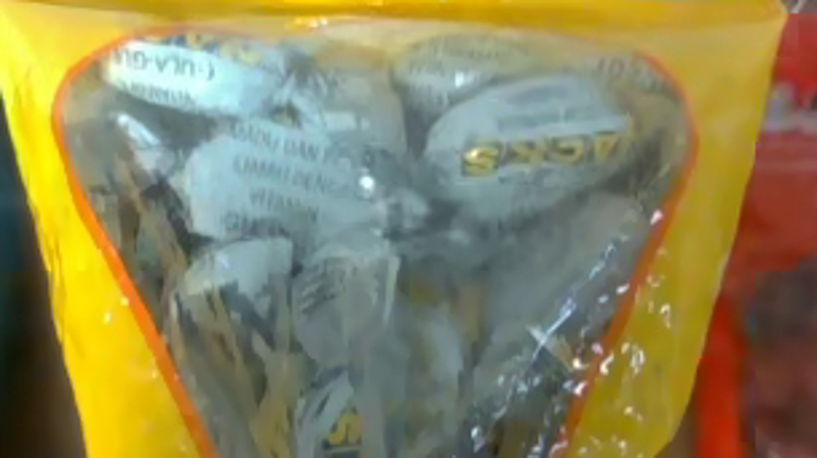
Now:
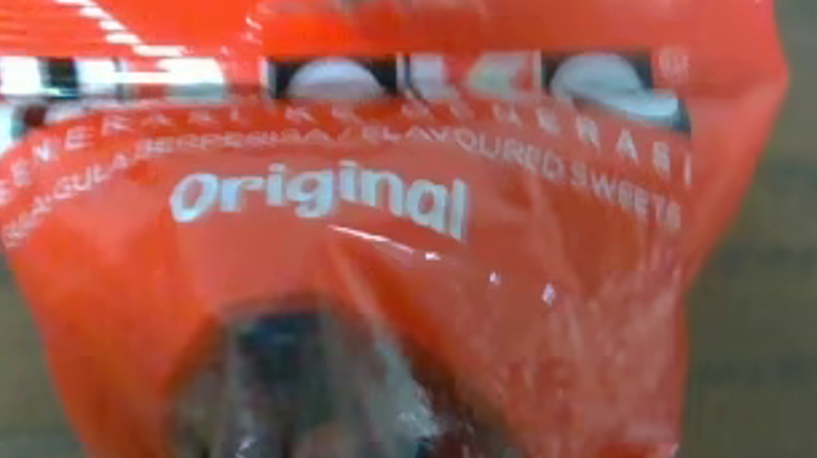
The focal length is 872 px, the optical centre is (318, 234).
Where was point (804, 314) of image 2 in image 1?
out of view
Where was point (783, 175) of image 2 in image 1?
out of view
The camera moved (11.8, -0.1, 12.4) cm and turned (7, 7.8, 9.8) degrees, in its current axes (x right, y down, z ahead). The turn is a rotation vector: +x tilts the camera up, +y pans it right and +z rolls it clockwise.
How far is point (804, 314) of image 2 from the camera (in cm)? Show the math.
Same point in image 1: out of view, so can't triangulate
Depth: about 14.1 cm
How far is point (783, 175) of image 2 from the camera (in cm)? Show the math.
Same point in image 1: out of view, so can't triangulate
Depth: about 14.9 cm
